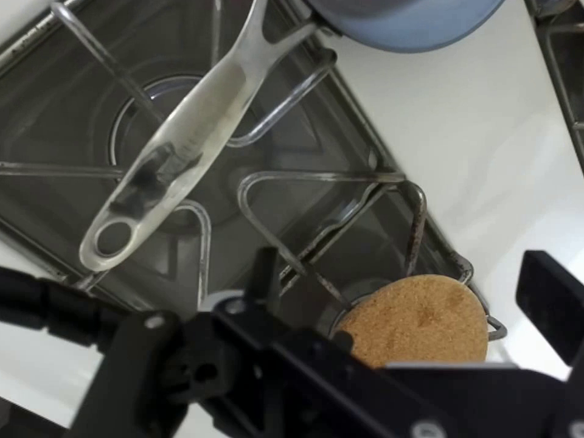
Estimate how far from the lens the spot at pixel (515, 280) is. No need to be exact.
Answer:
18 inches
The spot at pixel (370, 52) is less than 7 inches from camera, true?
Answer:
no
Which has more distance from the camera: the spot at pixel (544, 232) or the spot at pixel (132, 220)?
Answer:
the spot at pixel (544, 232)
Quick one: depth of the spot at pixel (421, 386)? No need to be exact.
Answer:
3 inches
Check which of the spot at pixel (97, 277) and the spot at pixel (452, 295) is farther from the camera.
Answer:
the spot at pixel (452, 295)
